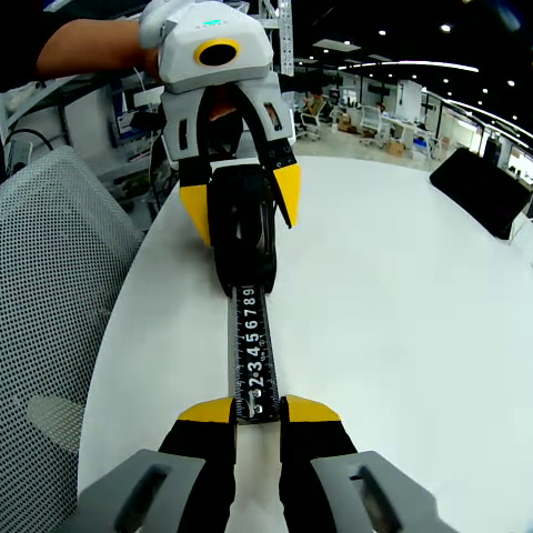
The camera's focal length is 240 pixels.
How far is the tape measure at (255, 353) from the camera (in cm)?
14.2
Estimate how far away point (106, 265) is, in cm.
21.4
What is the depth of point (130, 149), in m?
1.200
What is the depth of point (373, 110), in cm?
278.3
